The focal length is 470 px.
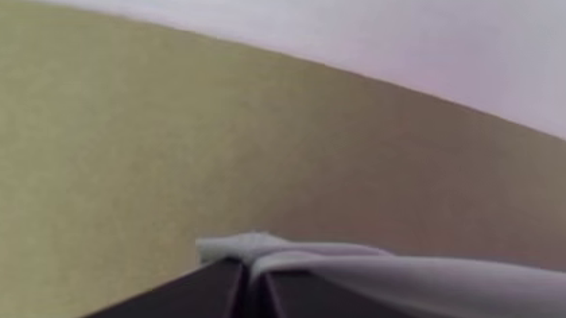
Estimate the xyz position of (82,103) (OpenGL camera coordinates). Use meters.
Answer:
(-0.087, 0.024, -0.190)

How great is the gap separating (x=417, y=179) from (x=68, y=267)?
0.160 meters

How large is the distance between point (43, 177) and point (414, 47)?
195mm

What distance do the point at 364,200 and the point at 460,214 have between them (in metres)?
0.053

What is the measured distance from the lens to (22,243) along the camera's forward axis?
0.154 m

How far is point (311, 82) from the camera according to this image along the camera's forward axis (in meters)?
0.232

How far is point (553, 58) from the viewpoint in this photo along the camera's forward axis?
0.240 metres

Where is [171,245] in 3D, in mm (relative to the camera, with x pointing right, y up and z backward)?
(-42, -33, -171)

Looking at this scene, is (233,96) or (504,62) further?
(504,62)

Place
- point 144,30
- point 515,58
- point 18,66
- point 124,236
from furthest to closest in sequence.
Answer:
point 515,58
point 144,30
point 18,66
point 124,236

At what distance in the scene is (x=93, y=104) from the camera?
0.192m

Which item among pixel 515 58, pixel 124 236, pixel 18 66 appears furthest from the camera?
pixel 515 58

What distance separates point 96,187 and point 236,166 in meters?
0.059

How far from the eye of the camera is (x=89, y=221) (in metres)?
0.166

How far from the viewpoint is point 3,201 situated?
159 millimetres

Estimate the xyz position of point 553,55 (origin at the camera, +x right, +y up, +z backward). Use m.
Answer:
(0.161, 0.059, -0.238)

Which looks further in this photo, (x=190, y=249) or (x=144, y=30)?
(x=144, y=30)

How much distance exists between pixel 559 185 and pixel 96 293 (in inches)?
10.18

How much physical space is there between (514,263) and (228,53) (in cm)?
18.0

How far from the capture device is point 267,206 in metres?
0.191

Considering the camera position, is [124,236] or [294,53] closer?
[124,236]

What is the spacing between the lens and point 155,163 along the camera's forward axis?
7.34 inches

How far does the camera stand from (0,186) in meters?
0.161
